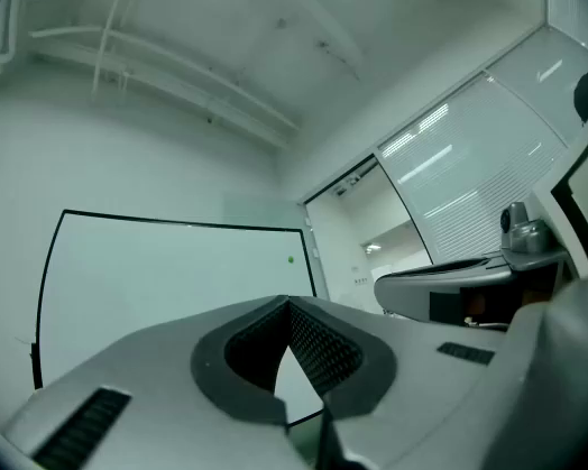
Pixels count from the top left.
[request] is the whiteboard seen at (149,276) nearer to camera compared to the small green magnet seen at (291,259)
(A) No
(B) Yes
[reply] B
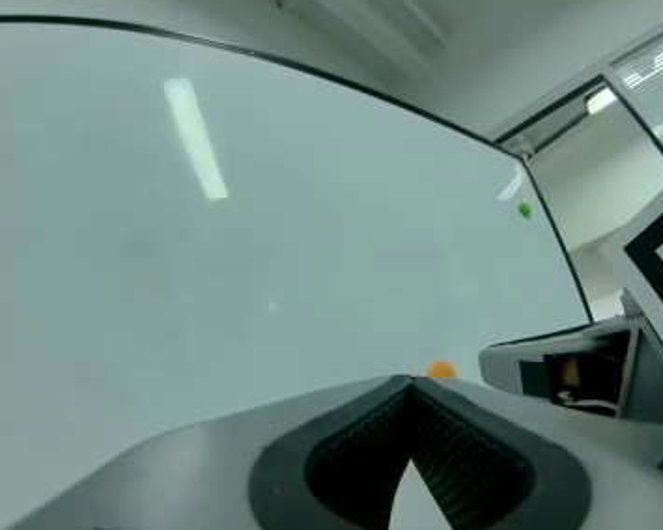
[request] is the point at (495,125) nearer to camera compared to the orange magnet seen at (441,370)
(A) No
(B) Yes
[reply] A
